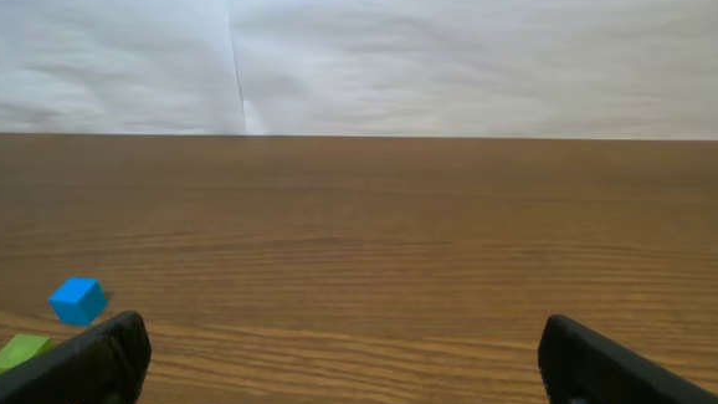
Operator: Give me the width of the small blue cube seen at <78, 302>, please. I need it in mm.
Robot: 42mm, roughly.
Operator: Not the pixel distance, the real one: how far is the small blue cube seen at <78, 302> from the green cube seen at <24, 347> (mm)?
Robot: approx 47mm
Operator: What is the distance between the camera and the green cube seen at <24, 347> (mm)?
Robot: It's roughly 279mm from the lens.
